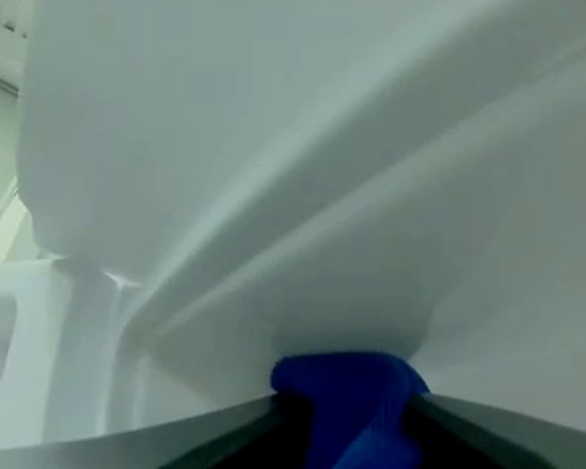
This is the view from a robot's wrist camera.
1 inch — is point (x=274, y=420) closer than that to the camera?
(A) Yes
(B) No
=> B
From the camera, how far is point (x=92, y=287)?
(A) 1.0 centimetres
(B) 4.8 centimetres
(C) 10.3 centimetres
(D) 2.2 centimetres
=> C
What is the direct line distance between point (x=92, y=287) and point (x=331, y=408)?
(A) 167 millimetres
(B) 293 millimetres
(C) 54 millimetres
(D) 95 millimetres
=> D
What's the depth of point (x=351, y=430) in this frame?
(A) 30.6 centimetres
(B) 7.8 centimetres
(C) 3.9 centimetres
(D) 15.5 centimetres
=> B
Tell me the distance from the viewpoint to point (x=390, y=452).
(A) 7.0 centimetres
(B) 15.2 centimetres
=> A
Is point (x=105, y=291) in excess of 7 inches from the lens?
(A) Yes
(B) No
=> B
